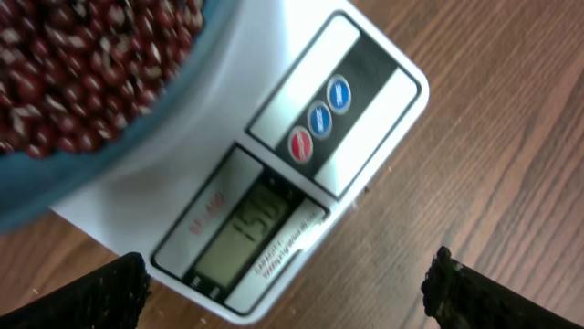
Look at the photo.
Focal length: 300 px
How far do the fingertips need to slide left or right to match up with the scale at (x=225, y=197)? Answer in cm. 3.0 left
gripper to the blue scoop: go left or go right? left
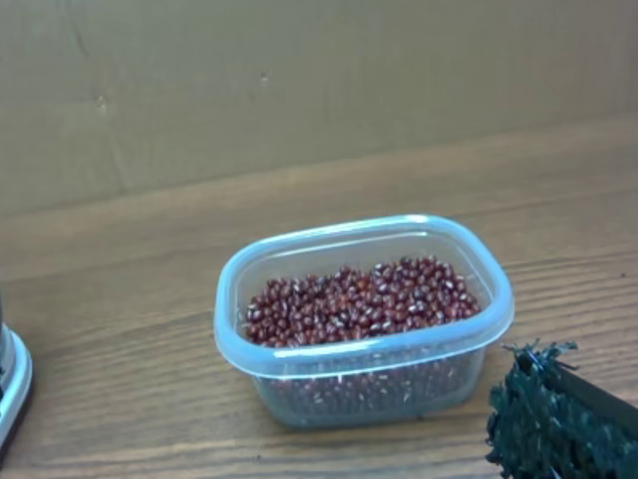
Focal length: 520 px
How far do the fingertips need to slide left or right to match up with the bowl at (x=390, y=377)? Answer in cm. 6.8 right
